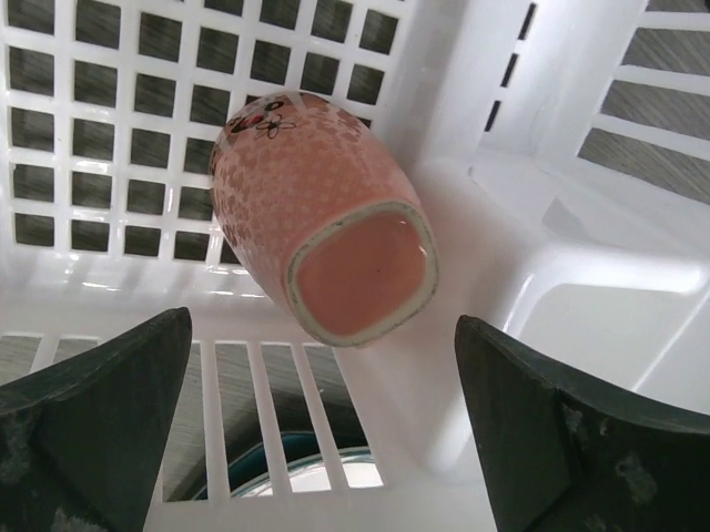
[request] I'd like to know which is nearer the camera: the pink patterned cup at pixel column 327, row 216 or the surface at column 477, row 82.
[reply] The pink patterned cup at pixel column 327, row 216.
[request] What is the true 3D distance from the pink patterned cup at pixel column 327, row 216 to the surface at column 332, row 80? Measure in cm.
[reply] 8.6 cm.
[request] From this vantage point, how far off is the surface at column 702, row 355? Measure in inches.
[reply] 6.7 in.
